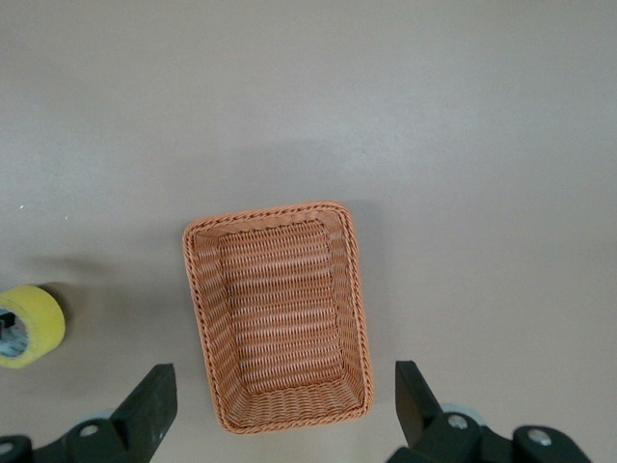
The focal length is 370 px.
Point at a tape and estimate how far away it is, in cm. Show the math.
Location: (30, 327)
Endpoints: (32, 285), (32, 361)
Size in pixels = 361 - 285 = 76 px
True size: about 11.0 cm
Depth = focal length * true size / size in pixels = 370 * 11.0 / 76 = 53.6 cm
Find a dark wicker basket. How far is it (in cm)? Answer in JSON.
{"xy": [280, 310], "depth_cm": 59.3}
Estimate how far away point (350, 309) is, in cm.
56.0
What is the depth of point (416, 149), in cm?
56.8
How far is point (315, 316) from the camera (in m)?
0.597
